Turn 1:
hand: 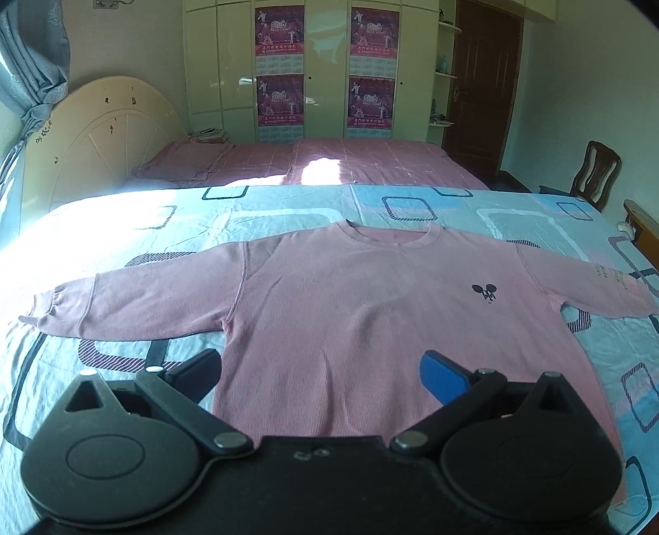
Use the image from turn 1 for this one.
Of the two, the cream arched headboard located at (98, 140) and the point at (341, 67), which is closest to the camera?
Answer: cream arched headboard located at (98, 140)
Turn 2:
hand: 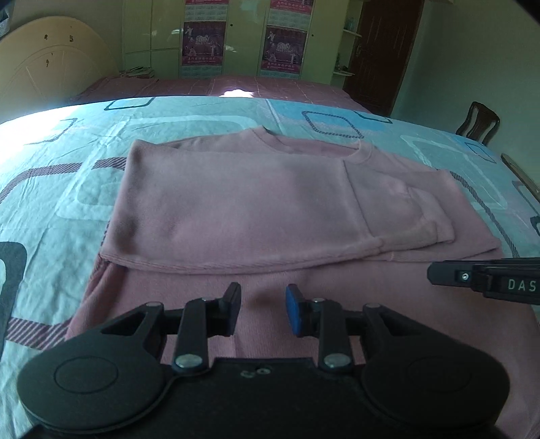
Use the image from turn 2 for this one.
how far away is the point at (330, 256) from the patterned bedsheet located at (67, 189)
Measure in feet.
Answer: 1.0
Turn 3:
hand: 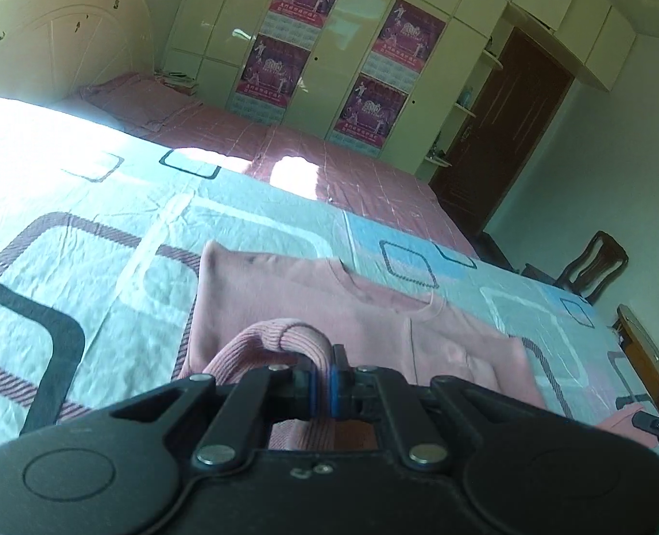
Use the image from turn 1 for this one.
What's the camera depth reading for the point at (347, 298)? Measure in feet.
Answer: 1.3
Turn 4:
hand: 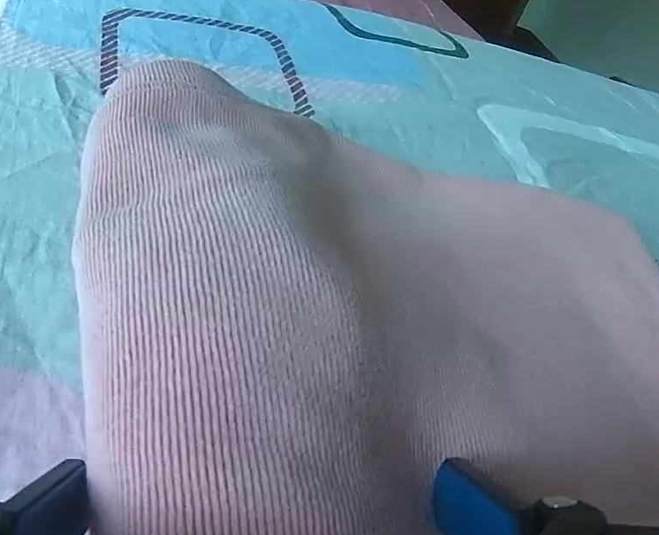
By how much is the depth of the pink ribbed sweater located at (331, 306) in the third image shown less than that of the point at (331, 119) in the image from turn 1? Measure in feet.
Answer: 6.2
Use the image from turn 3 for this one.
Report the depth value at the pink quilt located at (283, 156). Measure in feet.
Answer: 4.8
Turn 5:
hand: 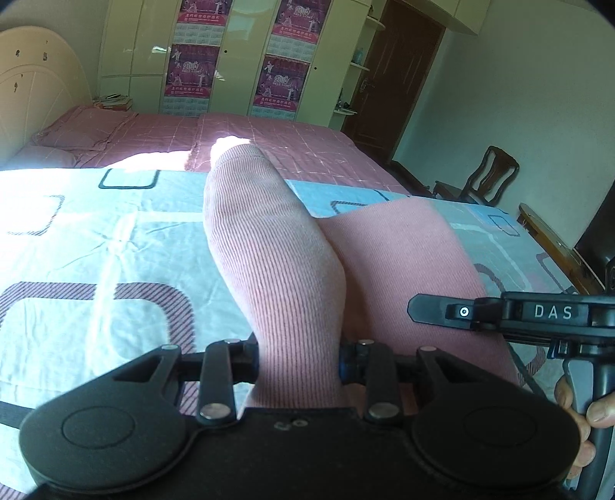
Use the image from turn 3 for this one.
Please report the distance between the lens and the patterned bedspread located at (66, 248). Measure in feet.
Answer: 1.0
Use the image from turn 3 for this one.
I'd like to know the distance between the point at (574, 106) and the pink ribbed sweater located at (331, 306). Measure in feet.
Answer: 12.0
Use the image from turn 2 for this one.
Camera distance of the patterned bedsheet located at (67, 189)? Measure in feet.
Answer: 0.8
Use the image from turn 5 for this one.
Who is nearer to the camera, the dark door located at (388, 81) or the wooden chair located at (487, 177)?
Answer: wooden chair
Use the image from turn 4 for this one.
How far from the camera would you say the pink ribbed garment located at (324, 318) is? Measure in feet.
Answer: 0.5
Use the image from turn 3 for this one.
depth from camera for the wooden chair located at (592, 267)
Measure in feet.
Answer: 7.0
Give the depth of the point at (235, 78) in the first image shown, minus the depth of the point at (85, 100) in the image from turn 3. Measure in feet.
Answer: 3.0
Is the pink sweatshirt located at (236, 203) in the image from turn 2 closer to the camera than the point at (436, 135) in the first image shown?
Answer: Yes
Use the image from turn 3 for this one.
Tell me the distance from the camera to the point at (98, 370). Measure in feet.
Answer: 0.8
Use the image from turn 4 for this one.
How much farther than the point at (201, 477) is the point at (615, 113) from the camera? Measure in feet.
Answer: 1.2
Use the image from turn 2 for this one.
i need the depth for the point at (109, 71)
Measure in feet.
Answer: 4.9
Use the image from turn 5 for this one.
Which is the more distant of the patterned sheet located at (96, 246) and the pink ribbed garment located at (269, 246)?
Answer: patterned sheet
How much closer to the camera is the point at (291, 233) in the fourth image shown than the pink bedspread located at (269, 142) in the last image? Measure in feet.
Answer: 3.9
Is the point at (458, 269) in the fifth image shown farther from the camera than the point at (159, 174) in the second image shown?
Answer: No
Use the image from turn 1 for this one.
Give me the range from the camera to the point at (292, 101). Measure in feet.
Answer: 7.3
